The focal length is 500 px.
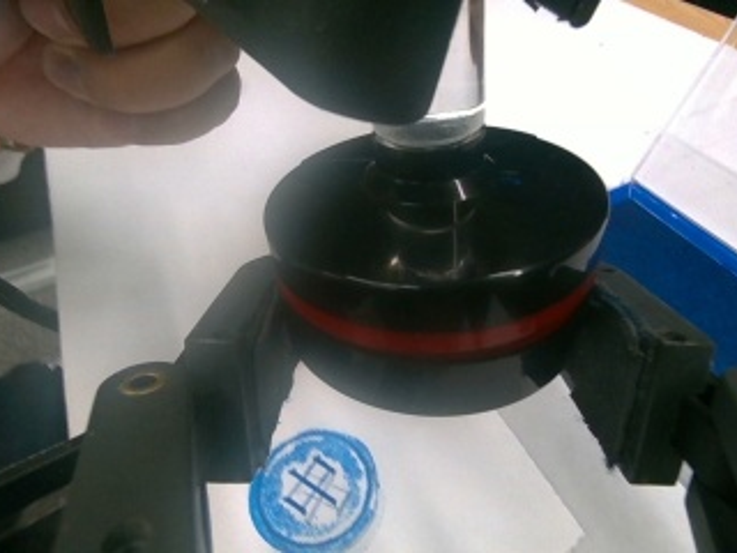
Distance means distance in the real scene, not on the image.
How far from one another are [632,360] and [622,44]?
1.353 feet

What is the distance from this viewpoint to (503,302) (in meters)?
0.07

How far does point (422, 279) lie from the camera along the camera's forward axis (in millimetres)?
71

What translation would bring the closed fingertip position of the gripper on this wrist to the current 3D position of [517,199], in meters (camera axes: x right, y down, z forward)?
(0.012, -0.019, -0.031)

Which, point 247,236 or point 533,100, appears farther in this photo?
point 533,100

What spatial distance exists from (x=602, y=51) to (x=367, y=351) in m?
0.41

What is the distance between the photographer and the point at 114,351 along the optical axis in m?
0.22

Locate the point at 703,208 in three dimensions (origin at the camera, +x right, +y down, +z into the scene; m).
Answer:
(0.178, -0.036, 0.259)

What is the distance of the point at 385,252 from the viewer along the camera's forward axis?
0.247 ft

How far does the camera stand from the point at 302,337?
0.09 meters

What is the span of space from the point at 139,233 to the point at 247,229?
5.8 cm

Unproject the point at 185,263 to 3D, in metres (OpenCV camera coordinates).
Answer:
(-0.091, -0.006, 0.251)

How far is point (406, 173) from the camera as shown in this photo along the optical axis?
7.7 centimetres

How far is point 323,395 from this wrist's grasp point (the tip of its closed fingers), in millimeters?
99

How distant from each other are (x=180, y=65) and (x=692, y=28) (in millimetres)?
458

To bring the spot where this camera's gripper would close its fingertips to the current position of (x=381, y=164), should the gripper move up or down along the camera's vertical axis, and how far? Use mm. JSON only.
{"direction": "up", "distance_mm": 24}

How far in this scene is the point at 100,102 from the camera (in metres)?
0.14

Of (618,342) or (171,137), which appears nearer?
(618,342)

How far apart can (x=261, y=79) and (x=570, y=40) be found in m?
0.25

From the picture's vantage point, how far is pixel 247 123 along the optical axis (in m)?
0.34

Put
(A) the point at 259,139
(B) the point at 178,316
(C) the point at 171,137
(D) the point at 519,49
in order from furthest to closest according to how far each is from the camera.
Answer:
(D) the point at 519,49 → (A) the point at 259,139 → (B) the point at 178,316 → (C) the point at 171,137

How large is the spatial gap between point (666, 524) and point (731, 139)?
25.3 cm

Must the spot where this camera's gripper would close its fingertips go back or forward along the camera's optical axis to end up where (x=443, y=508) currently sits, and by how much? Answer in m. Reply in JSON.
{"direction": "forward", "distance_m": 0.054}

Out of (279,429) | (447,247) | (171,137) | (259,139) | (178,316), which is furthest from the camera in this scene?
(259,139)

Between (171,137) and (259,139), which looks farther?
(259,139)

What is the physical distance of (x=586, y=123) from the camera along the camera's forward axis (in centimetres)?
31.9

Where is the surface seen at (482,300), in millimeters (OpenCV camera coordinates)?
(16, 3, 71)
